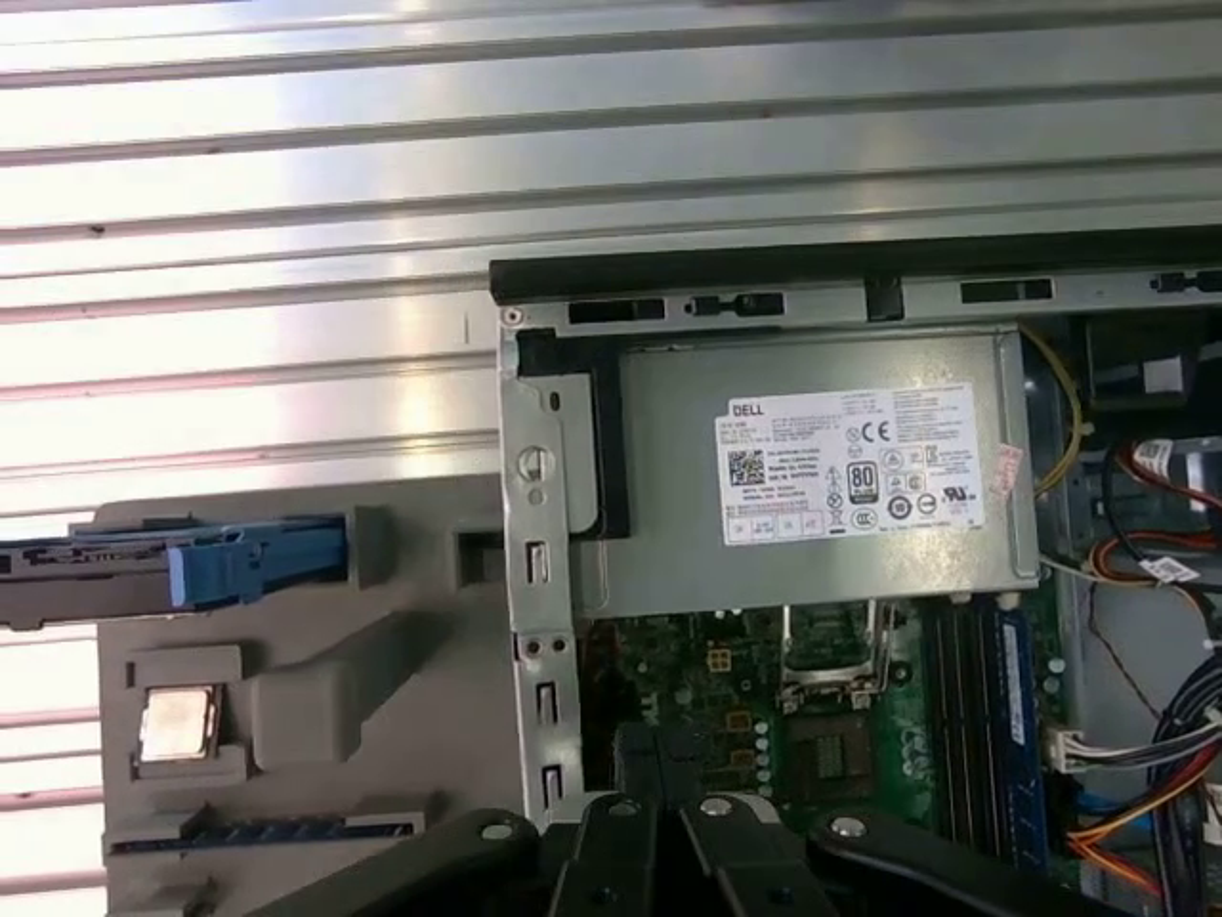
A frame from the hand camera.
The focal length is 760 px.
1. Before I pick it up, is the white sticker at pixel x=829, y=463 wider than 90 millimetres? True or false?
False
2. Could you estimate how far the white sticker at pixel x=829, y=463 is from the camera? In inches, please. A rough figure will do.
9 inches
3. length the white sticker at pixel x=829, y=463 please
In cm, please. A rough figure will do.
8 centimetres
